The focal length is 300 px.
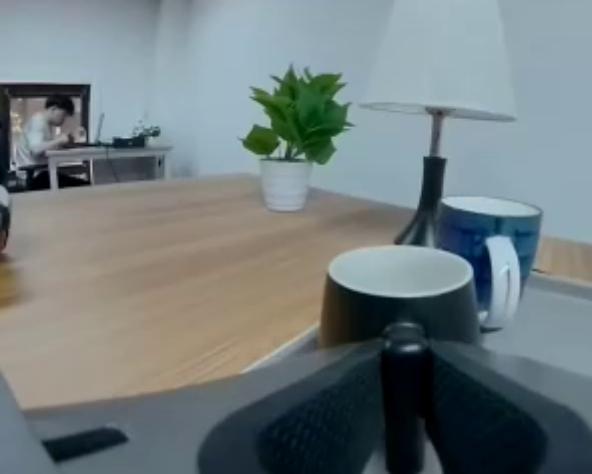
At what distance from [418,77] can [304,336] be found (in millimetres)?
269

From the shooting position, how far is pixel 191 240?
1.498ft

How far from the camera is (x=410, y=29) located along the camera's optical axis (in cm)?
27.3

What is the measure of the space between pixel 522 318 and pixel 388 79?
0.29m

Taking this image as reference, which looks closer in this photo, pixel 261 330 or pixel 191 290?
pixel 261 330

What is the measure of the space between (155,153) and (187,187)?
78.85 inches

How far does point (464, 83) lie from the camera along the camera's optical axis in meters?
0.25

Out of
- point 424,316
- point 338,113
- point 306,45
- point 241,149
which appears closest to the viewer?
point 424,316

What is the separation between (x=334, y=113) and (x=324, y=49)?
0.99 m

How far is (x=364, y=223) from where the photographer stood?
1.776 ft

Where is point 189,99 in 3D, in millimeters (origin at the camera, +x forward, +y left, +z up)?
(2604, 991, 1160)

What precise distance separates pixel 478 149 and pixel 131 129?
320.4cm

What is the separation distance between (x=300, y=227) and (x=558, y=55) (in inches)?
37.21

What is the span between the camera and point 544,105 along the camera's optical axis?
66.6cm

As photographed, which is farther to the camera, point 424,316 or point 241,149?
point 241,149

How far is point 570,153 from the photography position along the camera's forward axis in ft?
2.09

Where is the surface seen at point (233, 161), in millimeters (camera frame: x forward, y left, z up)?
(2118, 439, 502)

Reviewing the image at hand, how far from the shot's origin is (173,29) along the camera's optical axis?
2.63m

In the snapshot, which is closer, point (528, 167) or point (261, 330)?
point (261, 330)

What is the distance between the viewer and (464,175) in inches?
36.98

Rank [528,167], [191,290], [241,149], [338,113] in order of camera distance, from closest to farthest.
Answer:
1. [191,290]
2. [338,113]
3. [528,167]
4. [241,149]

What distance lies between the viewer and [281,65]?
1.55 m

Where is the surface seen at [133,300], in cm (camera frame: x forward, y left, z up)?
(29.5, 15.5, -6.1)
